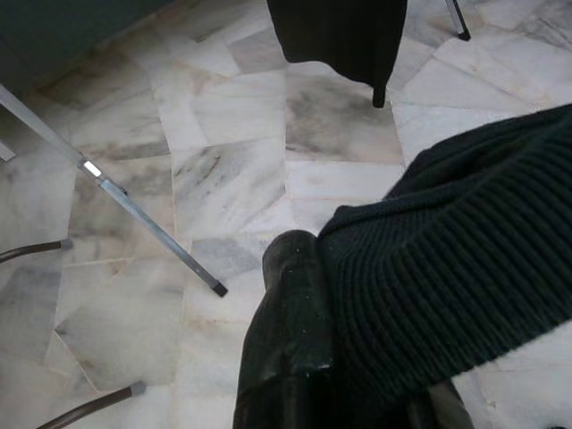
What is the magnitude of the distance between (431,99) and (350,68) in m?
0.243

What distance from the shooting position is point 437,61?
1080mm

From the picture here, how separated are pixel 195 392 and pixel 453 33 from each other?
1237 mm

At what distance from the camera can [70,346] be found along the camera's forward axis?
0.795 m

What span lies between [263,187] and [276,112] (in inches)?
10.66

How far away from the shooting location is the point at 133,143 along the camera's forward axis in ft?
3.592

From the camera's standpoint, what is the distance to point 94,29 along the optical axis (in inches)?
39.64

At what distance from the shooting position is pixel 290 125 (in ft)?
3.380

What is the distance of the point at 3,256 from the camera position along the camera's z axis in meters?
0.823

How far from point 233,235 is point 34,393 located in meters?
0.527

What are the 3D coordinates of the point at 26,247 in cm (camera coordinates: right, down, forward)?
(-62.0, 7.3, 85.0)

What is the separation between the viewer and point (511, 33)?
109.5 centimetres

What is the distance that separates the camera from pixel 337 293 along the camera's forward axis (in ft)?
0.216

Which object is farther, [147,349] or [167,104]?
[167,104]

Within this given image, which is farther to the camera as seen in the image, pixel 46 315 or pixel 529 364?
pixel 46 315

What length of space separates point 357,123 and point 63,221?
840 millimetres

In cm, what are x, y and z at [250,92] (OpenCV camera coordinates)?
(-12.1, -38.8, 113.5)

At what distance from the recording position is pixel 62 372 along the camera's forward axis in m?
0.770

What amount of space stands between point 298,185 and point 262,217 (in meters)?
0.125

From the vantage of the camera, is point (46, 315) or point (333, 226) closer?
point (333, 226)

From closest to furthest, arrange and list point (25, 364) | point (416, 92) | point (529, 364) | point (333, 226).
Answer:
point (333, 226) < point (529, 364) < point (25, 364) < point (416, 92)

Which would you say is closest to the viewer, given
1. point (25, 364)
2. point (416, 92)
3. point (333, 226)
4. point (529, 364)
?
point (333, 226)

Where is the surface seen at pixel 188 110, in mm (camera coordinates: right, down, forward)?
(-318, -332, 1135)
